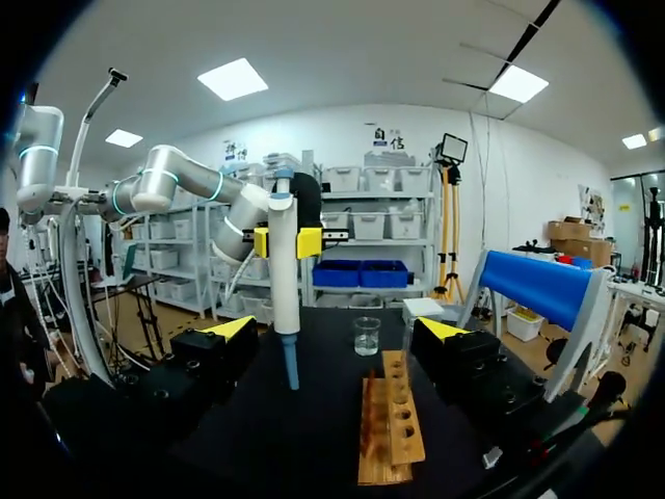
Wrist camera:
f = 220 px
1. How much farther from the viewer is pixel 400,133 than the rack located at 390,421 in m?
2.12m.
2. How much farther from the viewer is pixel 202,128 than pixel 261,306 in m?
0.51m.
3. Is pixel 345,277 less than 3m from the camera?
Yes.
4. How far does the camera sit from pixel 447,262 in m?
2.18m.
5. how far away is pixel 397,247 from the camera in this shot
[m]
2.40m.
6. From this vantage point, how far off is pixel 482,153 in m?
2.18m.
